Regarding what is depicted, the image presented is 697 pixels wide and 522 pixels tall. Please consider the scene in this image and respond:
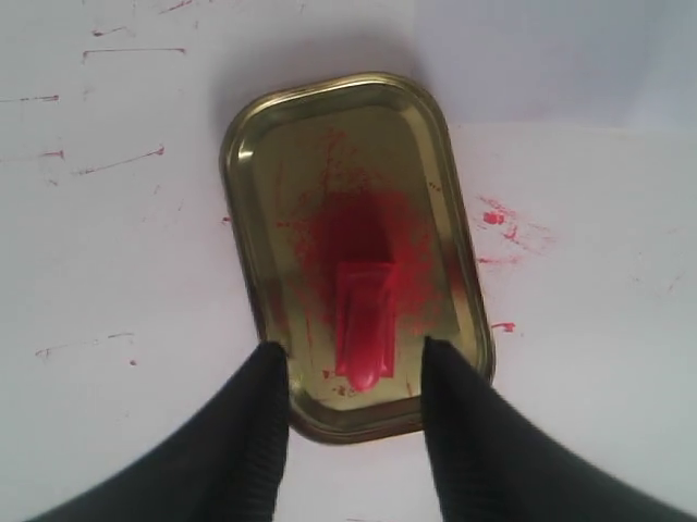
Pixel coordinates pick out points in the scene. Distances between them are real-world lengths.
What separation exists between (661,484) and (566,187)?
121mm

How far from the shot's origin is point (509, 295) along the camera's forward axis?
209 millimetres

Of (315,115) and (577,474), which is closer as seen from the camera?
(577,474)

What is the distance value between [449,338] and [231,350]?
0.086m

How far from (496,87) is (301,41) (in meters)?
0.077

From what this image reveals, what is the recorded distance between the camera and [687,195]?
7.99 inches

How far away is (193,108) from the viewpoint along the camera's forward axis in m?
0.210

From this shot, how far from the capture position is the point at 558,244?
207 mm

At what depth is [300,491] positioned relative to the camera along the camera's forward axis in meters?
0.065

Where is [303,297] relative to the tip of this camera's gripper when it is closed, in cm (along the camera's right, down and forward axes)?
(-1.9, -0.8, 9.1)

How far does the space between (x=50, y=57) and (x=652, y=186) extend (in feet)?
0.775

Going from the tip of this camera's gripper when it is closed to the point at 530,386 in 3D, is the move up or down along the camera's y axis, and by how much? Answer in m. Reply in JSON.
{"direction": "down", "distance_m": 0.027}

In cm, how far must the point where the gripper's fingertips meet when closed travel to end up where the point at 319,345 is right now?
9.3

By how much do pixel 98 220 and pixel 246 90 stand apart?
0.257ft

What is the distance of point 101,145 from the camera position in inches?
8.35

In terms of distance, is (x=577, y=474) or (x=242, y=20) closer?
(x=577, y=474)

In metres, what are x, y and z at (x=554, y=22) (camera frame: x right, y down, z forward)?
(0.078, -0.080, 0.202)

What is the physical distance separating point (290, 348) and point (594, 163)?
0.136 m

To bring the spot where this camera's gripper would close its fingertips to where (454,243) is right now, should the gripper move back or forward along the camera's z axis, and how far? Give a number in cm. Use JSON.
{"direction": "forward", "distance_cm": 8.7}

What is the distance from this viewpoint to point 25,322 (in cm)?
21.9

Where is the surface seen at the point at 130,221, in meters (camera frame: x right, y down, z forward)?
(-0.086, -0.006, 0.214)

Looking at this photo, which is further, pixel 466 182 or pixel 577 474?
pixel 466 182

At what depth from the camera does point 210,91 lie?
0.686 ft

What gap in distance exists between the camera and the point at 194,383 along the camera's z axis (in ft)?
0.712

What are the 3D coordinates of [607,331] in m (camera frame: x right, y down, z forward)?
(0.100, 0.036, 0.207)
